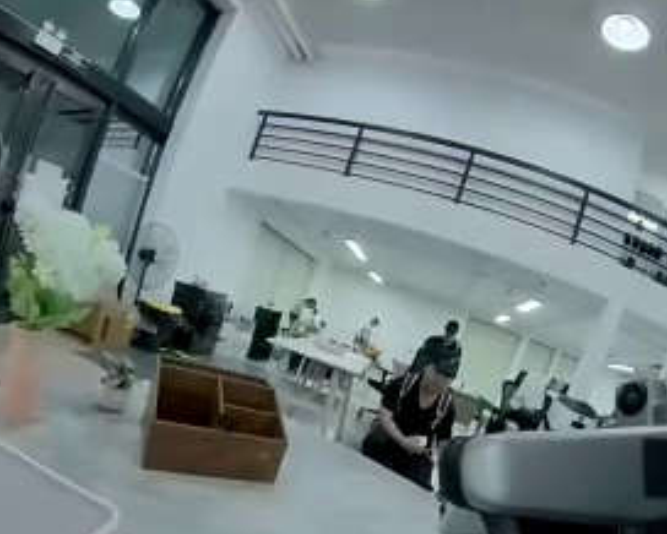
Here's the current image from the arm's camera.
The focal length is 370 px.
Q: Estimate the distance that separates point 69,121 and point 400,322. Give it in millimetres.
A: 5318
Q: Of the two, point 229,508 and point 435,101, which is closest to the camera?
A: point 229,508
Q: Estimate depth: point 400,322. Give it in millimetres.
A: 6237
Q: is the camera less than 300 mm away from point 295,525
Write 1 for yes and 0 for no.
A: 0
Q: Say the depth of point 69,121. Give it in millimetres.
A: 3296
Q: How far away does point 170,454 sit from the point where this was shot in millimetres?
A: 398
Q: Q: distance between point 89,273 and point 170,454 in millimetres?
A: 243
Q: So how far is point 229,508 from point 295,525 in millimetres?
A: 87
